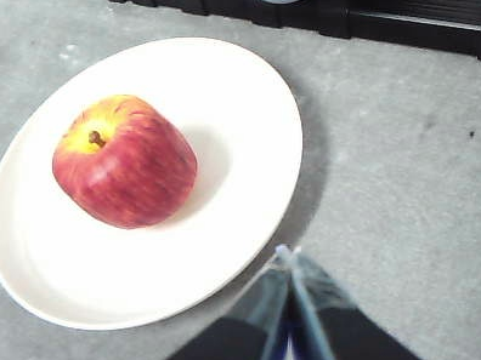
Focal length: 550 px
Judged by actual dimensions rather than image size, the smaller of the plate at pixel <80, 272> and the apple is the apple.
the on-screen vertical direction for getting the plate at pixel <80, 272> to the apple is up
